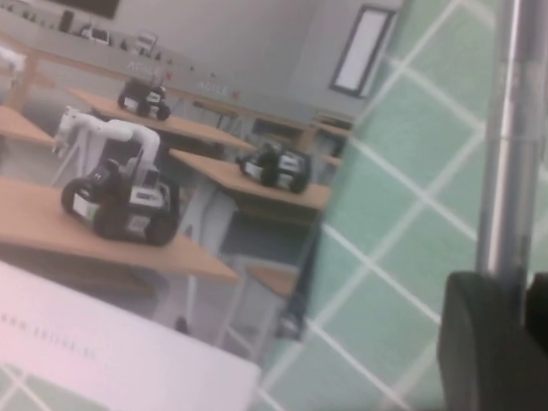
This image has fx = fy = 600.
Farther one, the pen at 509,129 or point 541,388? The farther one is the pen at 509,129.
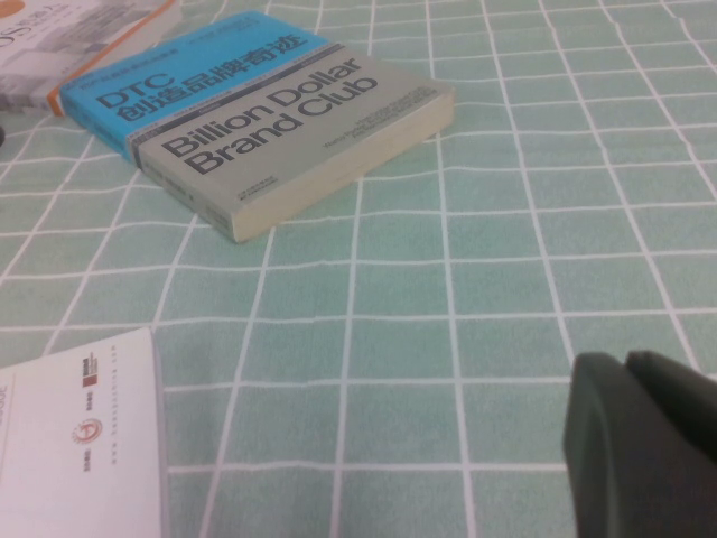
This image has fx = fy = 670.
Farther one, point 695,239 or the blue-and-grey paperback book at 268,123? The farther one is the blue-and-grey paperback book at 268,123.
